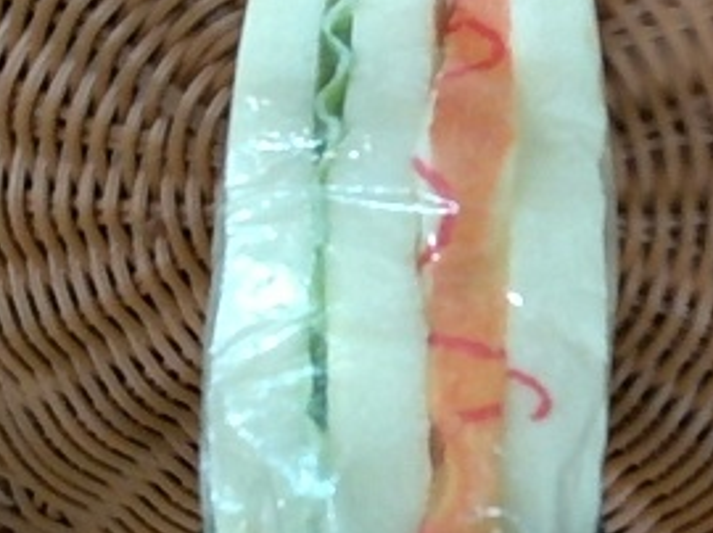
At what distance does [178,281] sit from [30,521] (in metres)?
0.068

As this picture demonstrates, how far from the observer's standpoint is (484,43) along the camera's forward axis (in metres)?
0.126

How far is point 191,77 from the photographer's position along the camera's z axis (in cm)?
20.4

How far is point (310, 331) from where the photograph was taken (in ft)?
0.397

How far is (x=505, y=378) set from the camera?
116mm

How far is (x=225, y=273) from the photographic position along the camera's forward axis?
0.415 feet

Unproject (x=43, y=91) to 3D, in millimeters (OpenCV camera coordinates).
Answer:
(-60, -35, 207)

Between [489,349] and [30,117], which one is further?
[30,117]

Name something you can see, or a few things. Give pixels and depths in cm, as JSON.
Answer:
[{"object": "sandwich", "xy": [410, 317], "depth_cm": 11.8}]

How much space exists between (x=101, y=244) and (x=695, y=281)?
120mm

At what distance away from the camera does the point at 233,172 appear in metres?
0.129

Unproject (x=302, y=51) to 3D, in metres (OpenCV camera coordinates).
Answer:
(-0.007, -0.027, 0.130)

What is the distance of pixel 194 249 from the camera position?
0.215 metres

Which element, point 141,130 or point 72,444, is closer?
point 141,130

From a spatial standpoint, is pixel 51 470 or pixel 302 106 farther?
pixel 51 470

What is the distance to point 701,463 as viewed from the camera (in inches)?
8.32

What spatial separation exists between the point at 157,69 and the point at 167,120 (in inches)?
0.43
